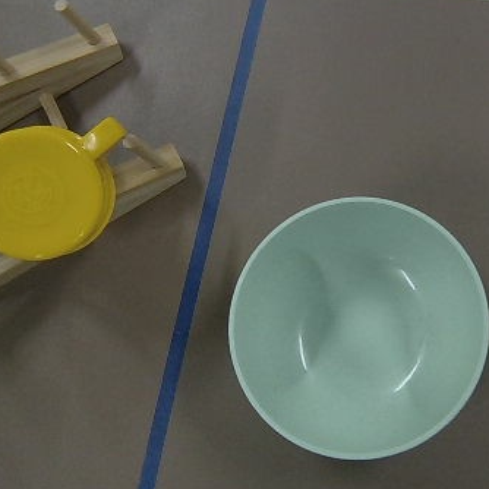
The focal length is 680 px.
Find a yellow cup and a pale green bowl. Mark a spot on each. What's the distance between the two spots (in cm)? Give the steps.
Yellow cup: pixel (38, 186), depth: about 34.0 cm
Pale green bowl: pixel (360, 312), depth: about 39.7 cm
Gap in the image plane: about 17.6 cm
Depth gap = 39.7 - 34.0 = 5.7 cm
Total distance = sqrt(gap in the image plane^2 + depth gap^2) = sqrt(17.6^2 + 5.7^2) = 18.5 cm
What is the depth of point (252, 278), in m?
0.363
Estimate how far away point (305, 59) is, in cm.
44.6
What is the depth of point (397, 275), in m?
0.394
